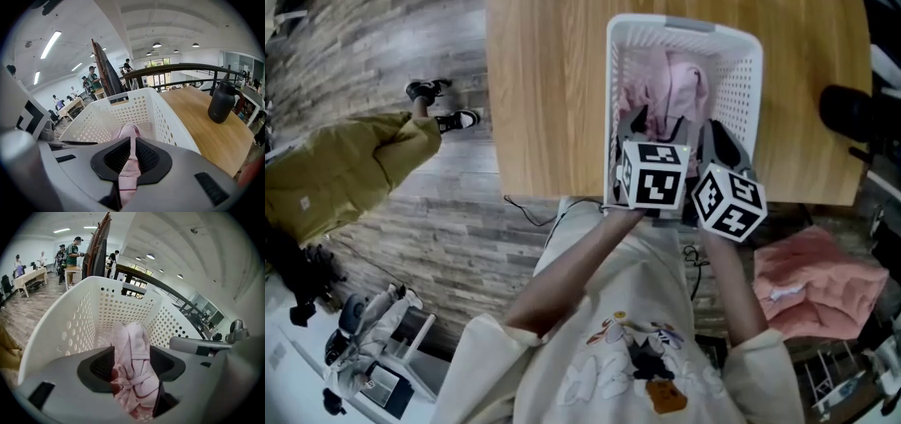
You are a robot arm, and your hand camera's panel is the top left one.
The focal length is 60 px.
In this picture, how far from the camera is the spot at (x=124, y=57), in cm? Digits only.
405.5
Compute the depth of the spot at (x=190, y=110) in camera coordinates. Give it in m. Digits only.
0.316
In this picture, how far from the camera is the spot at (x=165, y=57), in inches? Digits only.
195.1
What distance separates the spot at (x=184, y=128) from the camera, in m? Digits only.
0.074
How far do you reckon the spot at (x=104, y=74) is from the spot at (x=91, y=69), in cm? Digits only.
147.7
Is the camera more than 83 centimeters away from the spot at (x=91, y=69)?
Yes
